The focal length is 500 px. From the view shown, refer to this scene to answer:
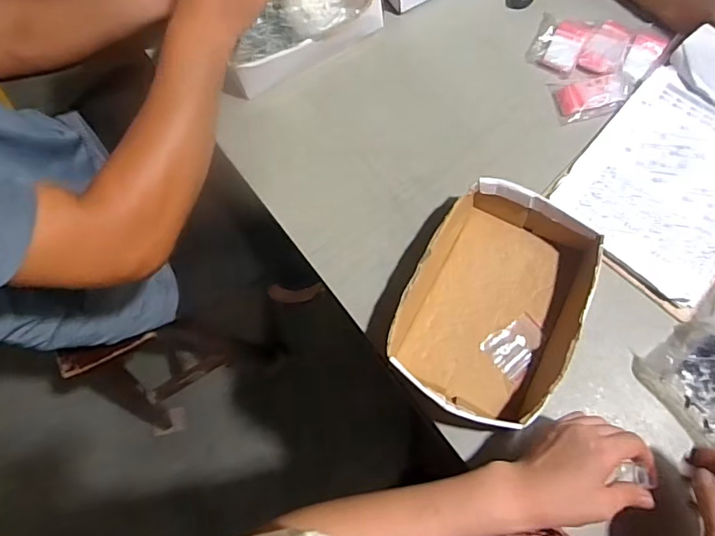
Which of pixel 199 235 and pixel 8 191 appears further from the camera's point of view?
pixel 199 235

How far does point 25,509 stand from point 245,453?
565mm

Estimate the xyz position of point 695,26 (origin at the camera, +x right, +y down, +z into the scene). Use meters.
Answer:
(0.470, -0.336, 0.631)

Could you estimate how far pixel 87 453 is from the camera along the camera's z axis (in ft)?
4.745

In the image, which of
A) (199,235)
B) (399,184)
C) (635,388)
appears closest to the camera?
(635,388)

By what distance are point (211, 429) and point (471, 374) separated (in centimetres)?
102.3

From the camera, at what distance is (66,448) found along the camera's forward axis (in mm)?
1457

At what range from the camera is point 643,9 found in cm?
68.6

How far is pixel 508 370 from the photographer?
0.563m

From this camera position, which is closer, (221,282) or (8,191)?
(8,191)

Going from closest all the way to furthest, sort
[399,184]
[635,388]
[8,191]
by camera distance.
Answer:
[8,191], [635,388], [399,184]

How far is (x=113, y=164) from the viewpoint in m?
0.513

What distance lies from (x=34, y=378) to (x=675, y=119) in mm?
1619

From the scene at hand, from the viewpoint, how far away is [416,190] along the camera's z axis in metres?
0.647

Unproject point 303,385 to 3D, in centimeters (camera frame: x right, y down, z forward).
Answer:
(-13.6, 32.0, 142.9)

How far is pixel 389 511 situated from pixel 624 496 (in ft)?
0.695

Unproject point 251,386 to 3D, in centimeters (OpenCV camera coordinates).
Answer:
(-27.1, 31.4, 141.5)

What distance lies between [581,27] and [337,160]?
15.81 inches

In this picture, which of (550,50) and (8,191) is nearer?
(8,191)

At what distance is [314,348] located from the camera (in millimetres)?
1432

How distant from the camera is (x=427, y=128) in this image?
67.2 cm

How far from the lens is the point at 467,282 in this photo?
1.942ft

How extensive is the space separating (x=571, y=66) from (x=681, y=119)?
166 millimetres
